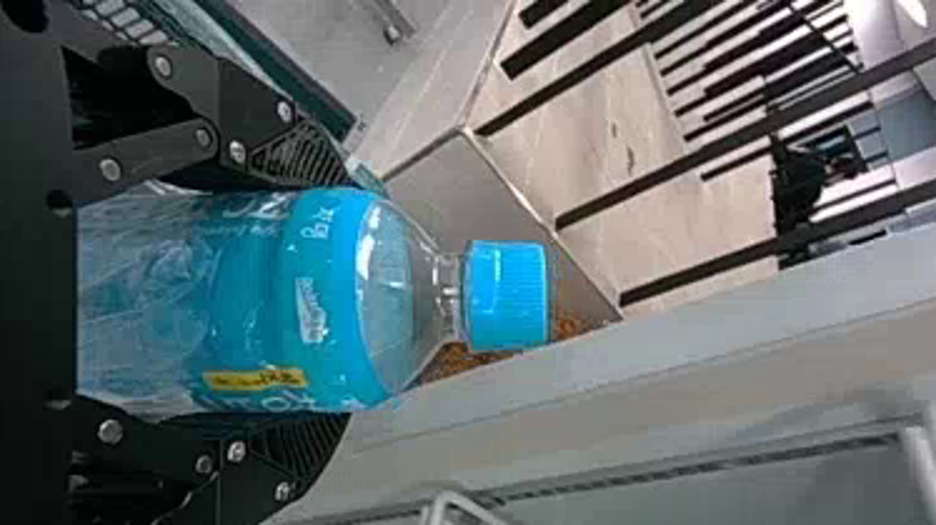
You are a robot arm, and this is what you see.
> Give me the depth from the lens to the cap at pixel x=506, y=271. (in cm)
16cm
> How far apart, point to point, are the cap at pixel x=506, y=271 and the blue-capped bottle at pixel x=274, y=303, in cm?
6cm
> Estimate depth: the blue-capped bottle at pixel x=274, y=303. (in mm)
137mm
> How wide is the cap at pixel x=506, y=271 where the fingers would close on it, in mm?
25mm
